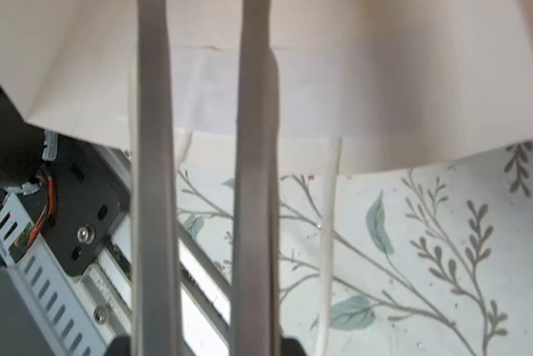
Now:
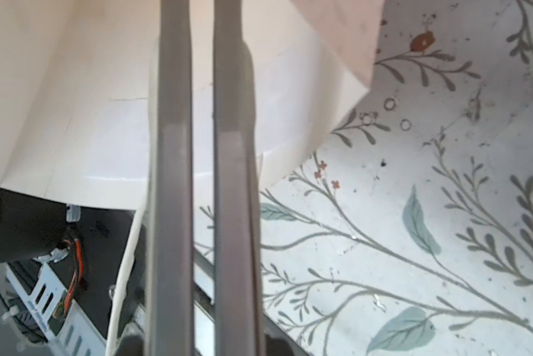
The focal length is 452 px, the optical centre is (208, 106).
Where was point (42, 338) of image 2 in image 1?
[0, 261]
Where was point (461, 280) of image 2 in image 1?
[406, 280]
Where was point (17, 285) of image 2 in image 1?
out of view
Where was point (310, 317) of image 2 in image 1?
hidden
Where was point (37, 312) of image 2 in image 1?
out of view
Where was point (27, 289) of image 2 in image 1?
out of view
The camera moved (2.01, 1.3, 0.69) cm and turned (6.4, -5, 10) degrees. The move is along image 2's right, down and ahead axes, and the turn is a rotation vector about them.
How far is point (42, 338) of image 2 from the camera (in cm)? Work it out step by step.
Same point in image 1: (0, 261)
Lens distortion: small, but non-square pixels can throw off triangulation
Depth ≈ 34.9 cm
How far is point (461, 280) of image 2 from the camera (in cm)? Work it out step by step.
Same point in image 1: (406, 280)
Lens distortion: small, but non-square pixels can throw off triangulation
Depth ≈ 19.3 cm
